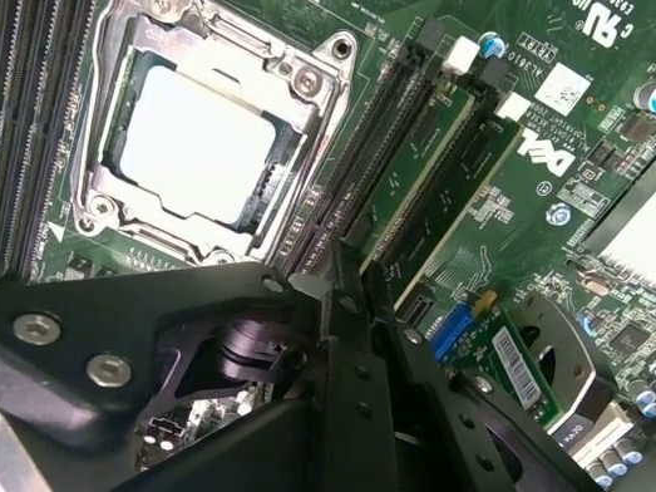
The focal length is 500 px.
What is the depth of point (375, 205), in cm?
16.8
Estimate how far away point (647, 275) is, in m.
0.175
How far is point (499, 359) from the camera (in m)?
0.161
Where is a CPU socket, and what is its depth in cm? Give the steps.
Position in the image: (216, 116)
Opposite edges: (90, 109), (320, 158)
Apparent span = √((320 − 90)² + (158 − 109)²) = 235 px
True span ≈ 7.6 cm
Depth = focal length × true span ÷ apparent span = 500 × 7.6 ÷ 235 = 16.2 cm
